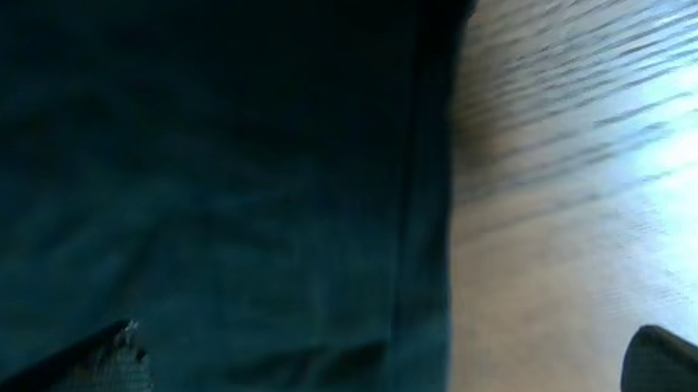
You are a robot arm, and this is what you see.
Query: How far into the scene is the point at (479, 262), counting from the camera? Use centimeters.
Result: about 14.1 cm
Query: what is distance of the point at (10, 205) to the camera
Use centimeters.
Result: about 14.0 cm
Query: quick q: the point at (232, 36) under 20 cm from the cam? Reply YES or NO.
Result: YES
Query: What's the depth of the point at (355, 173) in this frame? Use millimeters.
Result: about 128 mm
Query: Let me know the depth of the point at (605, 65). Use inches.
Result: about 4.1 in
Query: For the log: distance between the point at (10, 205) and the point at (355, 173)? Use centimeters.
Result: about 9.1 cm
